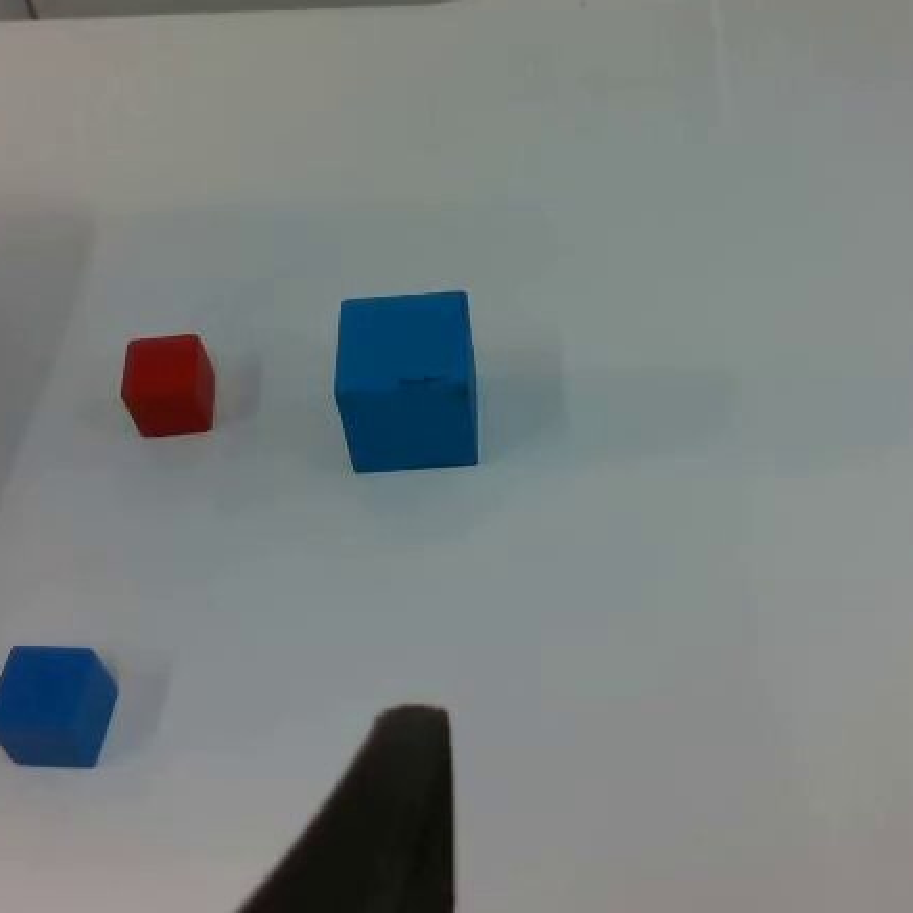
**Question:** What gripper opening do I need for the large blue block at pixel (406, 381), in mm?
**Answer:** It measures about 51 mm.

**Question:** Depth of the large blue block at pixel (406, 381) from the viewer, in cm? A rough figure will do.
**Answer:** 46 cm from the camera.

